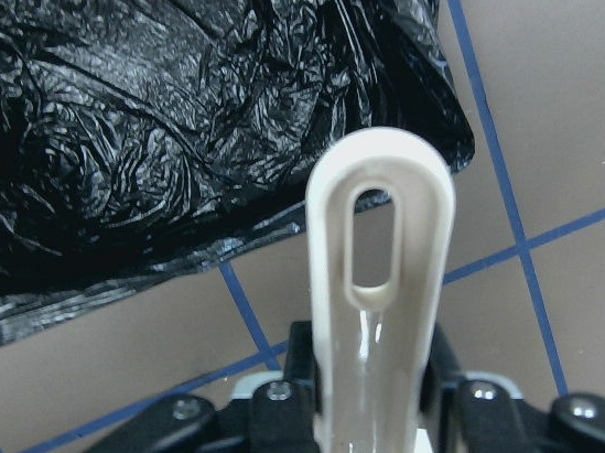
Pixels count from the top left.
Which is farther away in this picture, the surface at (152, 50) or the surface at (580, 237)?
surface at (580, 237)

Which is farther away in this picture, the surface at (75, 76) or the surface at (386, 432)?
surface at (75, 76)

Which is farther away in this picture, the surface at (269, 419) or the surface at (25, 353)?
surface at (25, 353)

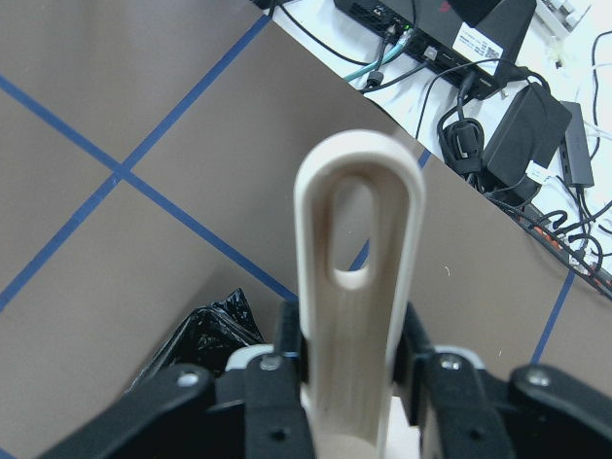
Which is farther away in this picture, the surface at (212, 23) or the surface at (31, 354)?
surface at (212, 23)

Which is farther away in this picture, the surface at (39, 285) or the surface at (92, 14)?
surface at (92, 14)

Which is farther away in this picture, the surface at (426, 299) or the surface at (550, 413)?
surface at (426, 299)

